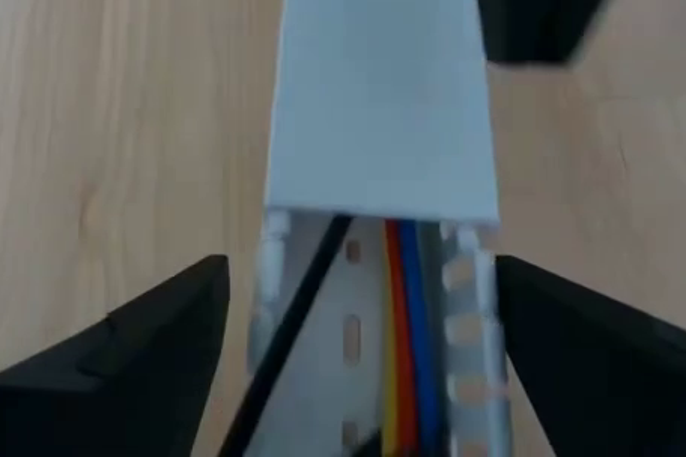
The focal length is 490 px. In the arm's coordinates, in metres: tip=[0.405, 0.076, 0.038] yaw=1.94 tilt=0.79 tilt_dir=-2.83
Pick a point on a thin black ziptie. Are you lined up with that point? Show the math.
Thin black ziptie: at (288, 337)
Where the gripper would land, going straight down: (352, 306)
Error right in the image ≈ -0.018 m
Error up in the image ≈ -0.009 m
Image right, in the arm's axes = (cos(yaw), sin(yaw)) = (cos(1.94), sin(1.94)) = (-0.361, 0.933)
Image up, in the arm's axes = (-sin(yaw), cos(yaw)) = (-0.933, -0.361)
Move = error right · image right + error up · image up = -0.018 · (-0.361, 0.933) + (-0.009) · (-0.933, -0.361) = (0.015, -0.014) m
Goal = tip + move = (0.405, 0.076) + (0.015, -0.014) = (0.420, 0.062) m
Distance to move = √(0.015² + (-0.014)²) = 0.021 m
Lined up (within 0.02 m)? 0.021 ≥ 0.02, so no
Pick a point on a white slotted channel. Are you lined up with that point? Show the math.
White slotted channel: at (330, 379)
Where the gripper would land, going straight down: (352, 306)
Error right in the image ≈ -0.007 m
Error up in the image ≈ -0.020 m
Image right, in the arm's axes = (cos(yaw), sin(yaw)) = (cos(1.94), sin(1.94)) = (-0.361, 0.933)
Image up, in the arm's axes = (-sin(yaw), cos(yaw)) = (-0.933, -0.361)
Move = error right · image right + error up · image up = -0.007 · (-0.361, 0.933) + (-0.020) · (-0.933, -0.361) = (0.021, 0.001) m
Goal = tip + move = (0.405, 0.076) + (0.021, 0.001) = (0.426, 0.077) m
Distance to move = √(0.021² + 0.001²) = 0.021 m
Lined up (within 0.02 m)? 0.021 ≥ 0.02, so no
